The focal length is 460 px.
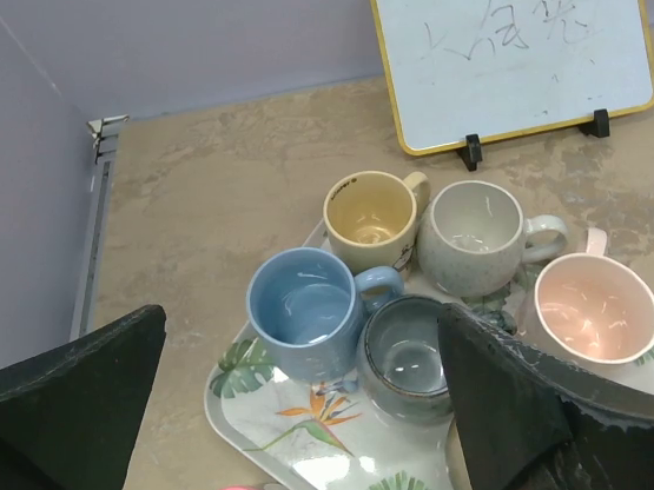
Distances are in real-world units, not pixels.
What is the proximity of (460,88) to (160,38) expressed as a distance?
369mm

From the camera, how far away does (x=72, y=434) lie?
93mm

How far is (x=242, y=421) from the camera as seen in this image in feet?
1.365

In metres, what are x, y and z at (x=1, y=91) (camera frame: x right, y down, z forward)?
(-0.354, -0.167, 0.489)

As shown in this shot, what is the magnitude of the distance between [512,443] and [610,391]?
23 millimetres

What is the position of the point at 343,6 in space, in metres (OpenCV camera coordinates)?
(0.020, -0.293, 0.555)

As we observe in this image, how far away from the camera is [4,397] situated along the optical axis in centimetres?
7.5

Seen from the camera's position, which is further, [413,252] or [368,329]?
[413,252]

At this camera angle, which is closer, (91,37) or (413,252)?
(413,252)

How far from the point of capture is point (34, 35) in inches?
21.02

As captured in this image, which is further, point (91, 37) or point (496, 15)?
point (91, 37)

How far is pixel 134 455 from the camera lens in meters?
0.415

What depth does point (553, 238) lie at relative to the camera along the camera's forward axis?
40.4cm

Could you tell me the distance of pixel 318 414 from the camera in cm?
40.9

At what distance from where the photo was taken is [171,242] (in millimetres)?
526

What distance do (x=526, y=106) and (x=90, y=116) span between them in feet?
1.901

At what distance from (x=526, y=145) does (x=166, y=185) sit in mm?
437

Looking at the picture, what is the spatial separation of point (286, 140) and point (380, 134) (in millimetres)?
118

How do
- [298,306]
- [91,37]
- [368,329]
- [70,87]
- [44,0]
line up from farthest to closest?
[70,87] > [91,37] > [44,0] > [298,306] > [368,329]

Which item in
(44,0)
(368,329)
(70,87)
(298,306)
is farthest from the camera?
(70,87)

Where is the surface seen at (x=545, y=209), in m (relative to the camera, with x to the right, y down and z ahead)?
(0.234, -0.039, 0.491)

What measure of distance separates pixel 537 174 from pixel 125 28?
1.688 feet

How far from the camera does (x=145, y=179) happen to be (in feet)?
1.897
